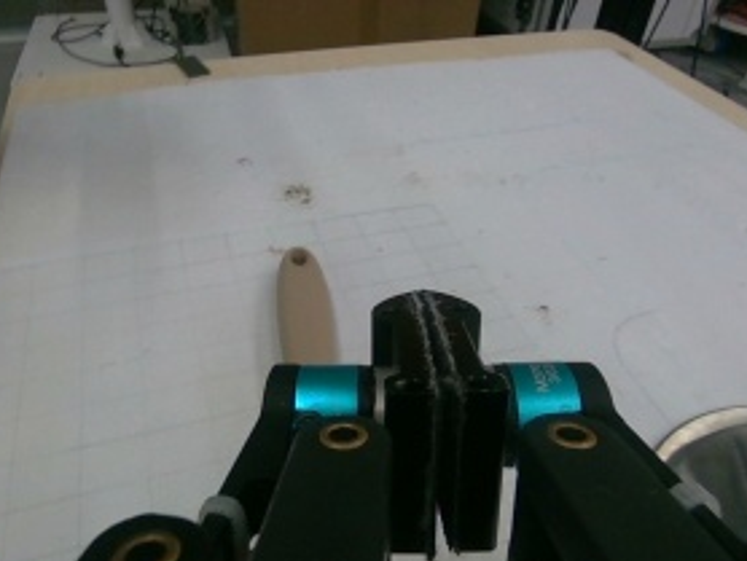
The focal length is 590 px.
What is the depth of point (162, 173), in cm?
35.9
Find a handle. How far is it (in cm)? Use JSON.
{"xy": [310, 307], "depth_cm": 25.2}
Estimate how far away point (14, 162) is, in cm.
36.6
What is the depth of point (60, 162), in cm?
36.7
